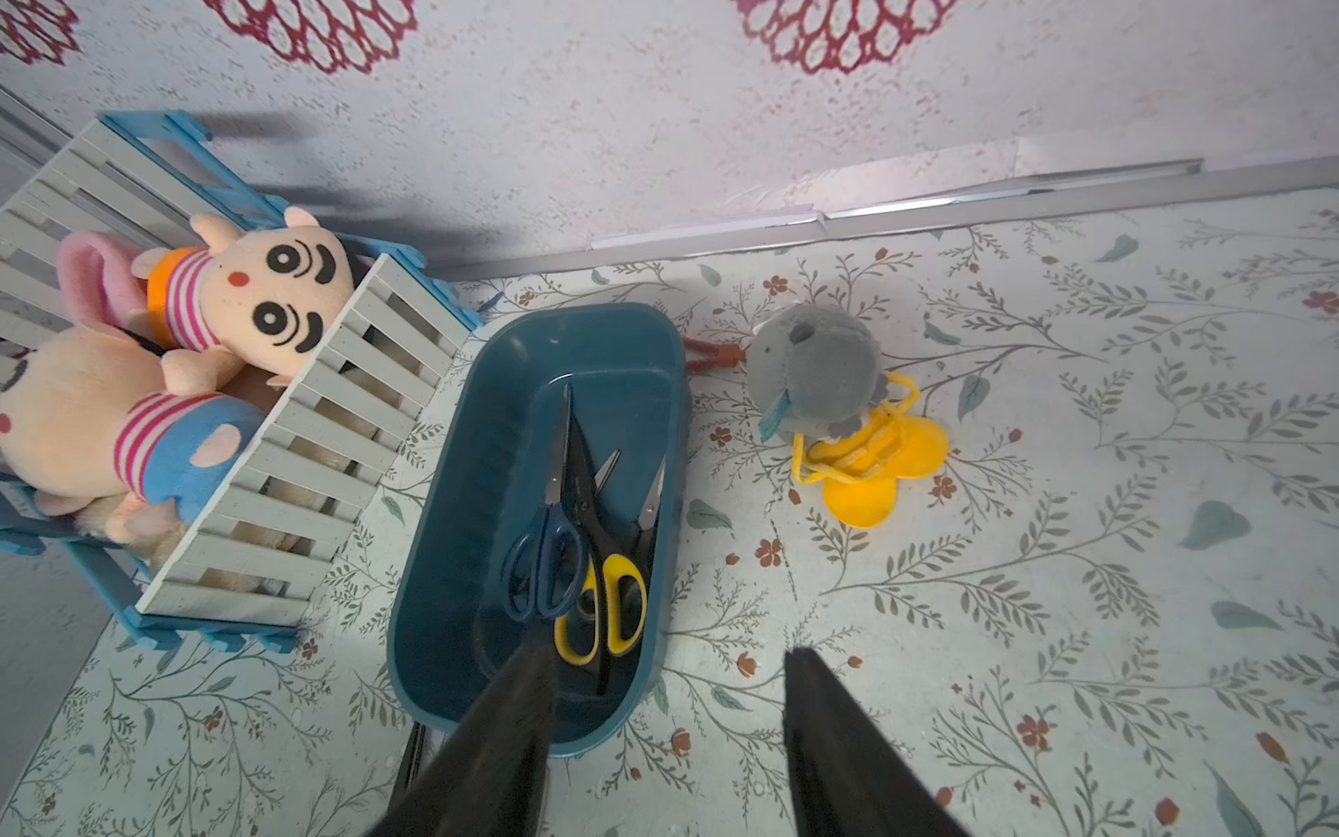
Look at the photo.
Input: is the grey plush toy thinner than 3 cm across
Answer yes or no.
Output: No
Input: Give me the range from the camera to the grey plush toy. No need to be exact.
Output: Approx. 26 cm
